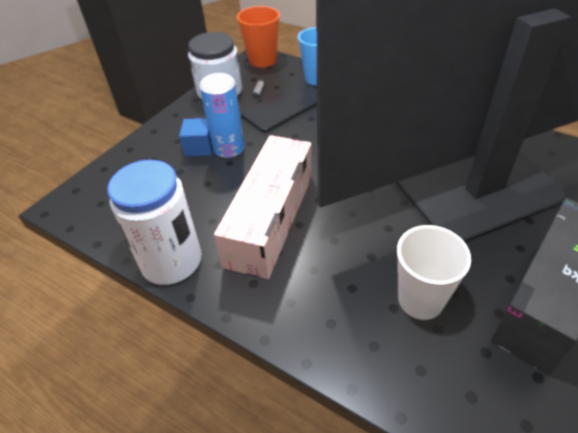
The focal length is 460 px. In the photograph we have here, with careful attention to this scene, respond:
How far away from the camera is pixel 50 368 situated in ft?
4.581

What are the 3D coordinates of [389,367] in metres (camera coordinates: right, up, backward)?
(0.114, -0.167, -0.528)

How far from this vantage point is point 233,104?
0.705 meters

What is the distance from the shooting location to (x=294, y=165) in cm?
65.2

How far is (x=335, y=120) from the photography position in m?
0.496

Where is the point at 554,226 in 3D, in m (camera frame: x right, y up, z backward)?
(0.318, -0.011, -0.542)

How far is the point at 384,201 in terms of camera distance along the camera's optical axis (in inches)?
27.31

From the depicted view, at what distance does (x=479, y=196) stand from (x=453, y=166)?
7.5 cm

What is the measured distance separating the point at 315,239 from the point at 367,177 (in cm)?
12.3

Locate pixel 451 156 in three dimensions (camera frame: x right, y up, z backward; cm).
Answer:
(22.3, 8.3, -62.2)

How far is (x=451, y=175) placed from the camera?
0.709 m

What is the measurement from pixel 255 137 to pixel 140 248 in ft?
1.080

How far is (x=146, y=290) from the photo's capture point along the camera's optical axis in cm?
61.4

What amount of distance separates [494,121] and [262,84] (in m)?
0.475

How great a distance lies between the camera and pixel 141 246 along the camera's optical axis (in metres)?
0.553

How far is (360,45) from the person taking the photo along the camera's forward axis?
43.9cm
